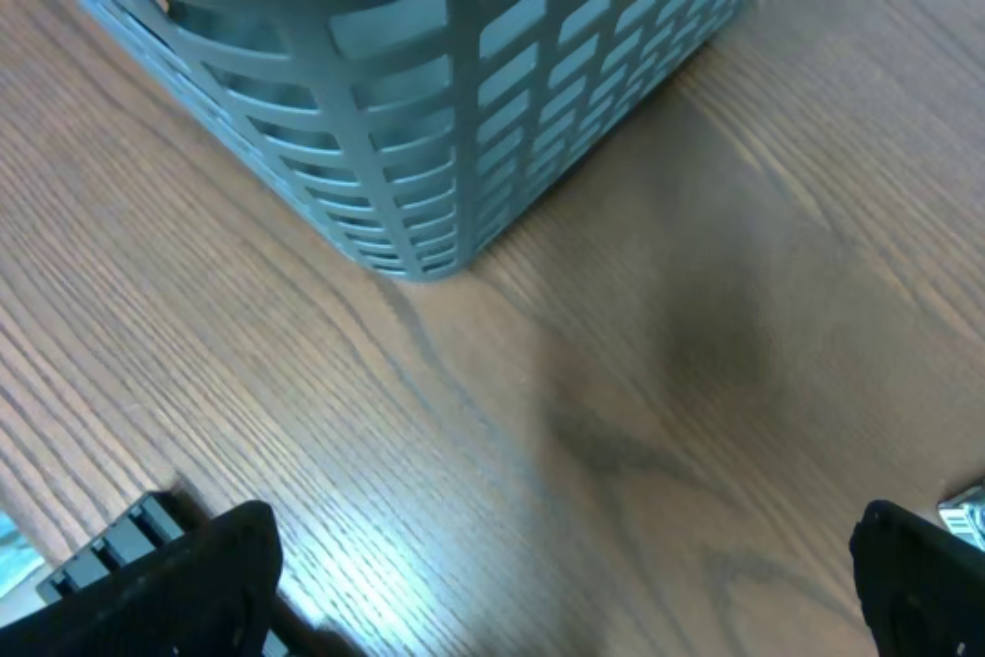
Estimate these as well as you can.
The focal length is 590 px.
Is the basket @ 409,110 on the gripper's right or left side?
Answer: Horizontally, the basket @ 409,110 is offset from the gripper to the left.
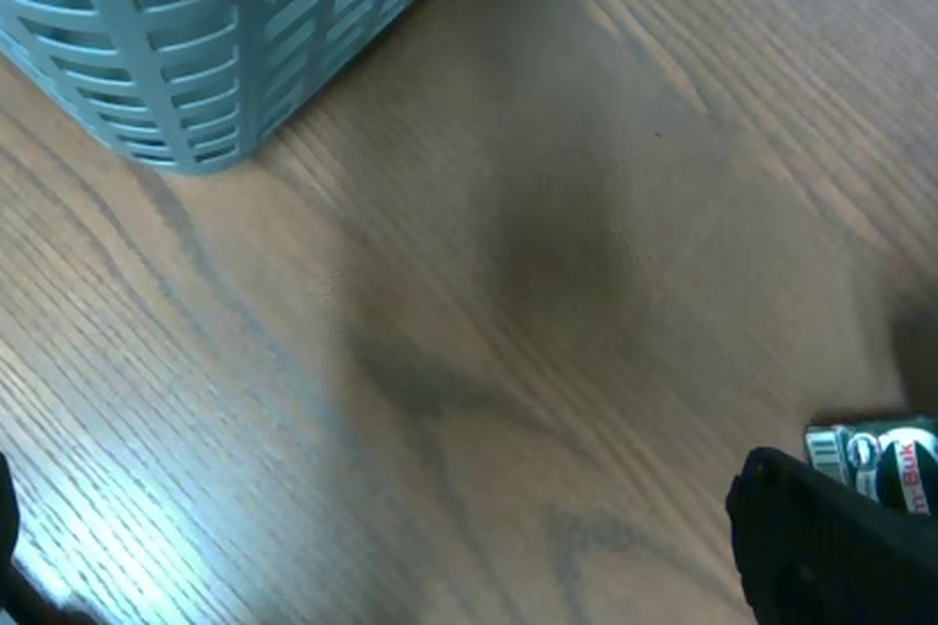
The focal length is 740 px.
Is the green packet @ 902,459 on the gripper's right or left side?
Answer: Horizontally, the green packet @ 902,459 is offset from the gripper to the right.
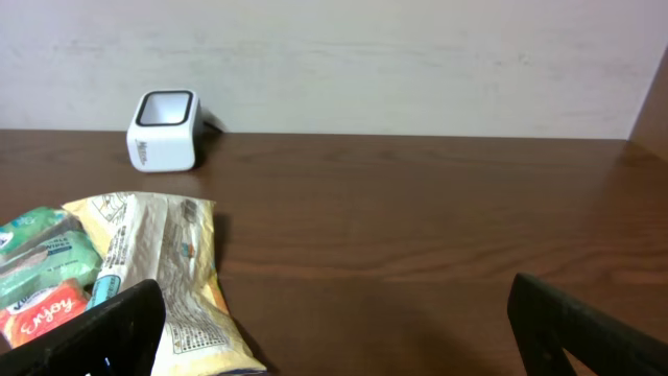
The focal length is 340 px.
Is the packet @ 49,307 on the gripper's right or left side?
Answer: Horizontally, the packet @ 49,307 is offset from the gripper to the left.
